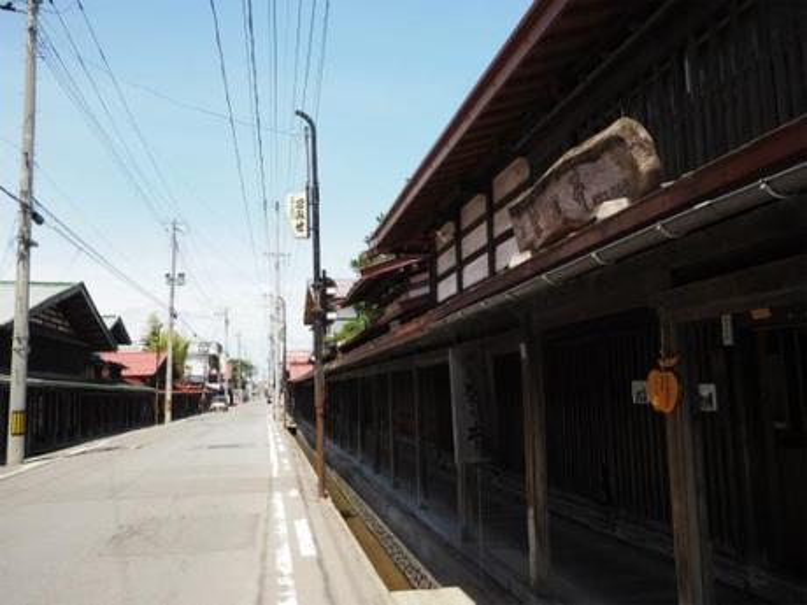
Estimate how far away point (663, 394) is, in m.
4.805
